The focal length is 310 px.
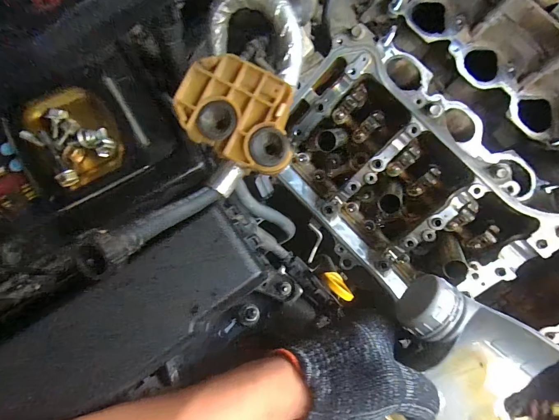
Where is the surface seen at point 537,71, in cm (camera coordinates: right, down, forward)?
(36.9, -19.7, 44.6)

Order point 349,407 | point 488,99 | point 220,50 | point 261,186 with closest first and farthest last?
point 349,407 < point 220,50 < point 261,186 < point 488,99

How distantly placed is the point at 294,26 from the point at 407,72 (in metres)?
0.287

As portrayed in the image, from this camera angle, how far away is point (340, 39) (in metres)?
0.386

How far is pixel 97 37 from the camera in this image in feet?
0.672

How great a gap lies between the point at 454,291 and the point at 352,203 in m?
0.235

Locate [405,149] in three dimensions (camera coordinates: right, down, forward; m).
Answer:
(0.167, -0.080, 0.413)

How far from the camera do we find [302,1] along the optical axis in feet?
0.837

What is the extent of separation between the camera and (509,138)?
0.494 metres

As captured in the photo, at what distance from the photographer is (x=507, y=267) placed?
38.6cm

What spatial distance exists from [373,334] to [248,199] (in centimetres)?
16.3

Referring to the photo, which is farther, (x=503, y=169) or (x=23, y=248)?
(x=503, y=169)

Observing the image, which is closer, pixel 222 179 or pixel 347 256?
pixel 222 179

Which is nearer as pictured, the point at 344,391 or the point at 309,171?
the point at 344,391

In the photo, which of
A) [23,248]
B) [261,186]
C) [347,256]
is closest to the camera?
[23,248]

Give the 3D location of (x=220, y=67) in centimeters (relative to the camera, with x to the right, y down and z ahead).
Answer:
(-3.9, -9.5, 20.8)

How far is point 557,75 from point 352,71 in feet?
1.023

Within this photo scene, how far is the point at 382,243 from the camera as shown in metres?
0.462

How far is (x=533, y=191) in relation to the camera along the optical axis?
1.409 ft

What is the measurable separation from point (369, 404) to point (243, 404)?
0.276 feet

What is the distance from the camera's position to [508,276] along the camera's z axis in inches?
15.09

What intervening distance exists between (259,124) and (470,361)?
0.308 m

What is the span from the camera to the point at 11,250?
18.6 cm
